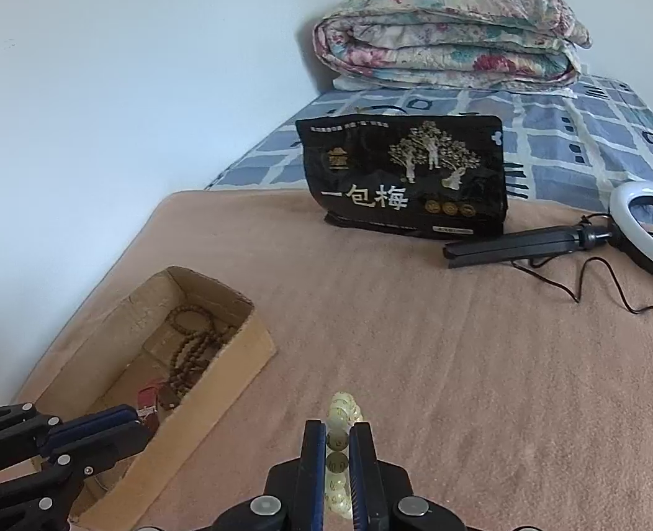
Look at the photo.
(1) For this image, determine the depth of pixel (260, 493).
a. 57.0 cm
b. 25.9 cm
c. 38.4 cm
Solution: b.
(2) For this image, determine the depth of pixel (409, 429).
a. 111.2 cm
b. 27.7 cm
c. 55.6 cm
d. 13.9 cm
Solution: b.
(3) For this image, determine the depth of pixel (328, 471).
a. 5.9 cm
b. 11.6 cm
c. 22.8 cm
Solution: b.
